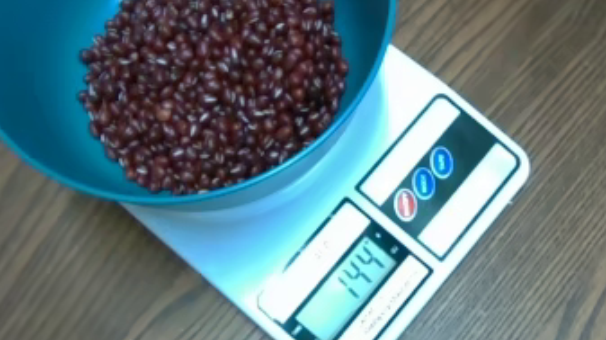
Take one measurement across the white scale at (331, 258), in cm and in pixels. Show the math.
True size ≈ 15.2 cm
Opposite edges: (236, 303), (434, 76)
Size in pixels = √((434 − 236)² + (303 − 76)²) = 301 px
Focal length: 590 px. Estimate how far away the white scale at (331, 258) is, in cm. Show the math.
Distance from the camera = focal length × true size / size in pixels = 590 × 15.2 / 301 = 29.8 cm
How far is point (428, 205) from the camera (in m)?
0.287
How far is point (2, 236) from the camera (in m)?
0.306
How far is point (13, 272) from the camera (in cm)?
30.1
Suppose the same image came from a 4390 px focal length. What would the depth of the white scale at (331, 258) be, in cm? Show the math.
Distance from the camera = focal length × true size / size in pixels = 4390 × 15.2 / 301 = 221.7 cm
